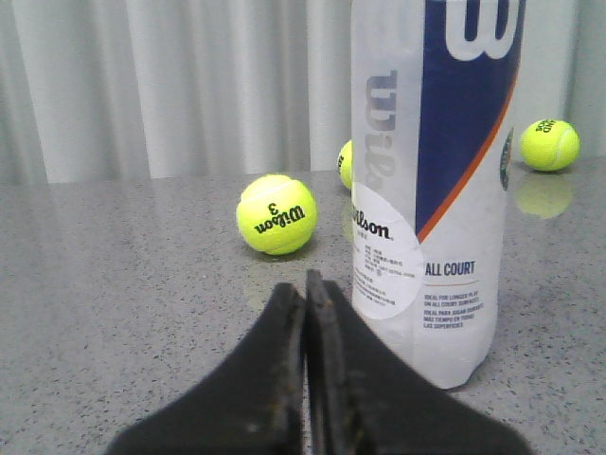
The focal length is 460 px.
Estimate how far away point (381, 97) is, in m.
0.20
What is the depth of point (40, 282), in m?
0.37
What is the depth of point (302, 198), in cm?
37.7
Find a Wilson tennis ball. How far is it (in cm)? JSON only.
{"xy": [344, 163], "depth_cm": 53.0}
